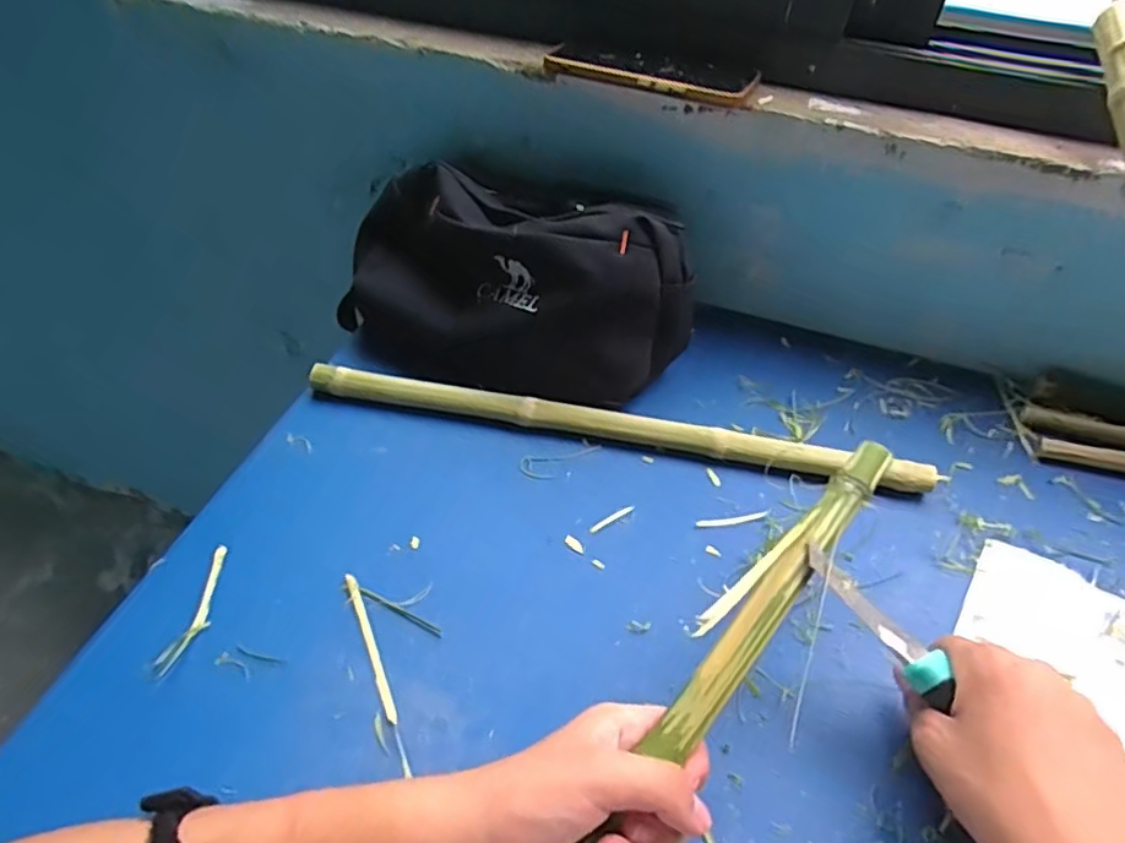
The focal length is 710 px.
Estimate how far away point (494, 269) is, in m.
0.51
